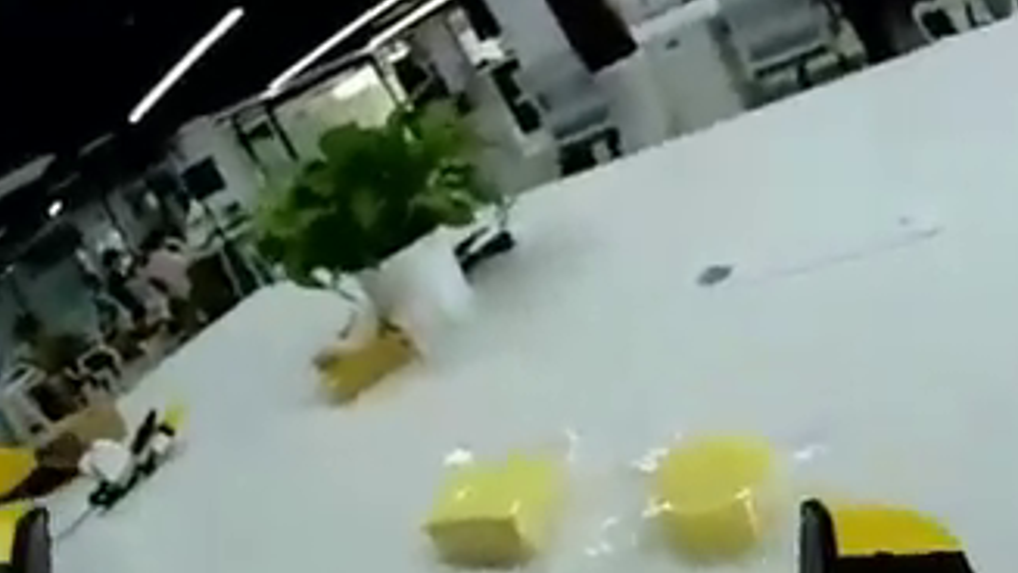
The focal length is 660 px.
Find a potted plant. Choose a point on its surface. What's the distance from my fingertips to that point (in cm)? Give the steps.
Where the fingertips would meet: pixel (480, 493), depth ~ 12.8 cm
Potted plant: pixel (368, 207), depth ~ 84.6 cm
Ahead = object depth - fingertip depth = 84.6 - 12.8 = 71.8 cm
Right of the fingertips ~ -8.5 cm
Down from the fingertips ~ -7.9 cm
Distance = sqrt(ahead**2 + right**2 + down**2) = sqrt(71.8**2 + (-8.5)**2 + (-7.9)**2) = 72.7 cm
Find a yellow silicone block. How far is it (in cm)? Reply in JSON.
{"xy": [493, 518], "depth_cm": 42.5}
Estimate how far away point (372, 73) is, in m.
6.102
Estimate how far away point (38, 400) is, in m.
4.900
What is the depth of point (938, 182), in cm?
52.4
